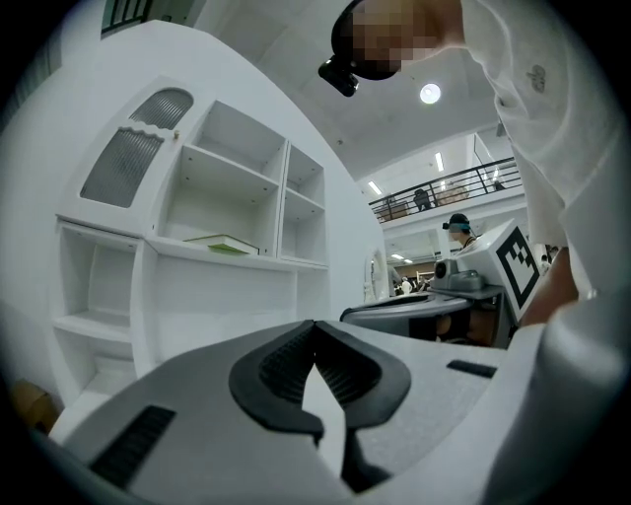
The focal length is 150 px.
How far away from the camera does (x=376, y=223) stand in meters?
2.009

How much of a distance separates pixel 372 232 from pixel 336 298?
43.97 inches

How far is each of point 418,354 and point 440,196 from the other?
4.420 metres

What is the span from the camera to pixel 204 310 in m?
0.502

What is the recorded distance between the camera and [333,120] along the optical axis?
3.267 meters

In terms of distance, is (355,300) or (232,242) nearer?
(232,242)

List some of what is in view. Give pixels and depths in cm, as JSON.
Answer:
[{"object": "book", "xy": [222, 245], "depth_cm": 36.7}]

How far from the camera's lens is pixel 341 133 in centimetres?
358.8

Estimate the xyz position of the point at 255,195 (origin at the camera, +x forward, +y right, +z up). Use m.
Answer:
(0.632, -0.272, 0.253)

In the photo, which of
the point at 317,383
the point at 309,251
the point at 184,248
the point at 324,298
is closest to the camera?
the point at 184,248

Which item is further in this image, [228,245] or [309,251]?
[309,251]

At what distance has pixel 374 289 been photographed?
1554 mm

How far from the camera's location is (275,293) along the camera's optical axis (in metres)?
0.758

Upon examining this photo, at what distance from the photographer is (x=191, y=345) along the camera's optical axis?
0.430 metres

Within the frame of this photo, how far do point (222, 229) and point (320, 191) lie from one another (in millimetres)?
553

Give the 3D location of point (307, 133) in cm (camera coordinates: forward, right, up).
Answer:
(119.7, -7.9, 111.4)

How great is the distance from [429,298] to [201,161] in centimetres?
67.9

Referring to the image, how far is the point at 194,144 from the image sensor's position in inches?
17.77
